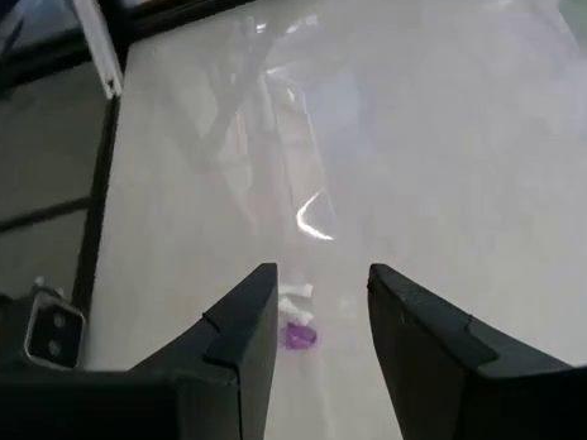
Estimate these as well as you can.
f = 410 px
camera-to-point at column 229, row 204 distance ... 32.8 centimeters
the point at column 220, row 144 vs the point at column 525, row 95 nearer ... the point at column 525, row 95
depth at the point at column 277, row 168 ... 33.8 centimeters
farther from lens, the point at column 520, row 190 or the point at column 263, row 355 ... the point at column 520, row 190
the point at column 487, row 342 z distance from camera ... 6.7 centimeters
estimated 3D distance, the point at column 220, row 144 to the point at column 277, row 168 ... 6.9 centimeters
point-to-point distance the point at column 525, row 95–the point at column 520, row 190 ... 9.7 centimeters
